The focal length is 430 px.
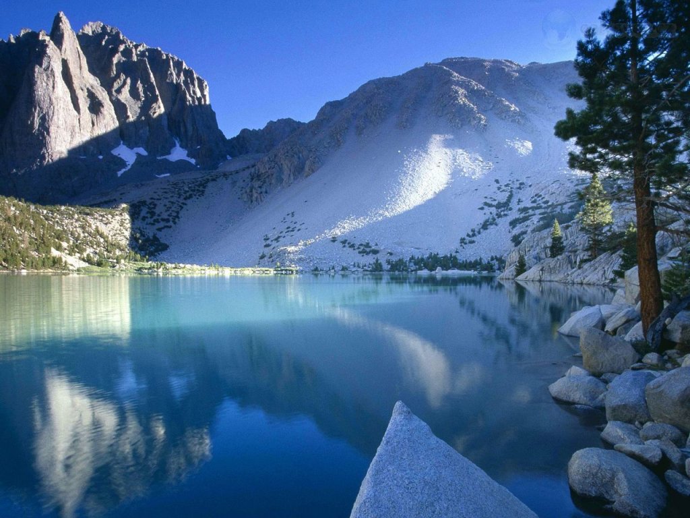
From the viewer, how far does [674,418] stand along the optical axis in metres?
6.48

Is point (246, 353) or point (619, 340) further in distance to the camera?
point (246, 353)

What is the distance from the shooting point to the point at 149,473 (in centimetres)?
620

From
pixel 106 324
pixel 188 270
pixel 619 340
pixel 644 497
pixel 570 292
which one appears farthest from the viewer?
pixel 188 270

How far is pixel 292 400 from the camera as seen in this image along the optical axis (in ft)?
30.6

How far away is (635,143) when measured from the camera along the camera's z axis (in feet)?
31.8

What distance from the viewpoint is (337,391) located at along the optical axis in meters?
9.88

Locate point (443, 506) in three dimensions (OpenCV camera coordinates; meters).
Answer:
(0.75, 1.89, 3.25)

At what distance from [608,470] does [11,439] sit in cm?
914

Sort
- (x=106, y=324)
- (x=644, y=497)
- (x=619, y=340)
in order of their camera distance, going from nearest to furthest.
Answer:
(x=644, y=497), (x=619, y=340), (x=106, y=324)

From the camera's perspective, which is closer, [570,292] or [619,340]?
[619,340]

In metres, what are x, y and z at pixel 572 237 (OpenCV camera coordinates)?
(25.00, -2.41, 46.81)

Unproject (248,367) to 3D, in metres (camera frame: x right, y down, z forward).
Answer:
(-2.72, 3.06, 11.96)

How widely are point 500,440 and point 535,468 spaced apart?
94 cm

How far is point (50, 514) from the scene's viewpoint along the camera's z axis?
5.18 meters

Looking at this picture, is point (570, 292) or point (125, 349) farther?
point (570, 292)

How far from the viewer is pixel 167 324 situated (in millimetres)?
18844

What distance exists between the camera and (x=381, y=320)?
802 inches

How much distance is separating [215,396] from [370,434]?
13.0ft

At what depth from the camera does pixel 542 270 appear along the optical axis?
46781 mm

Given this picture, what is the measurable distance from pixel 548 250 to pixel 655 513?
49041mm

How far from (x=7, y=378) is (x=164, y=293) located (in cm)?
2391

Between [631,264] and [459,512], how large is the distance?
30.4 meters
